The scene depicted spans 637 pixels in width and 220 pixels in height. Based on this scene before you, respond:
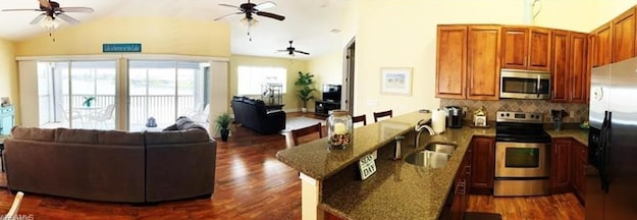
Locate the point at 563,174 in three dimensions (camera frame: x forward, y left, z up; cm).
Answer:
(394, -279, -74)

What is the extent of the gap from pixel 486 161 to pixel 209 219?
3009 millimetres

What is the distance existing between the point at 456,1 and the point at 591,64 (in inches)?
68.2

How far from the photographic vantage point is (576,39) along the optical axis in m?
4.13

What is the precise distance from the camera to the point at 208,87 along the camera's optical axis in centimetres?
762

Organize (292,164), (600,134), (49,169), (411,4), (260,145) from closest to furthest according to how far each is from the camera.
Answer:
(292,164), (600,134), (49,169), (411,4), (260,145)

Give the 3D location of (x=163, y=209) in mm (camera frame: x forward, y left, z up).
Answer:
(3554, 1590, -1020)

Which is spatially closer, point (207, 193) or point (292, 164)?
point (292, 164)

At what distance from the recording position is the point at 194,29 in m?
7.23

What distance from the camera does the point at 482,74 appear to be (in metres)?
4.07

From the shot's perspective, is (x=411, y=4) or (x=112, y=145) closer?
(x=112, y=145)

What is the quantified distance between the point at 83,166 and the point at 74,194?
0.35 m

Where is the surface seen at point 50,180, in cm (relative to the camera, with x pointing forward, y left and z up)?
(370, 287, -76)

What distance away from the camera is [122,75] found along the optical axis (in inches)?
283

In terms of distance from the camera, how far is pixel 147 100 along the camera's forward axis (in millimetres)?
7968

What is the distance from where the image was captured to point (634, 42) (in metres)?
2.86

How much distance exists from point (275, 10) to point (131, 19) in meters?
2.96

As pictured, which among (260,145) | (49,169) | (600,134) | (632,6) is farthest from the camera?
(260,145)

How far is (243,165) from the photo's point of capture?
5.33 m

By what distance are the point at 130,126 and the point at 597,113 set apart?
316 inches

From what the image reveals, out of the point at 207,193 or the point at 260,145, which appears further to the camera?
the point at 260,145

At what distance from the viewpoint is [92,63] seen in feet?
24.3

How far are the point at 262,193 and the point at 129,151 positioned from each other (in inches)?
58.5
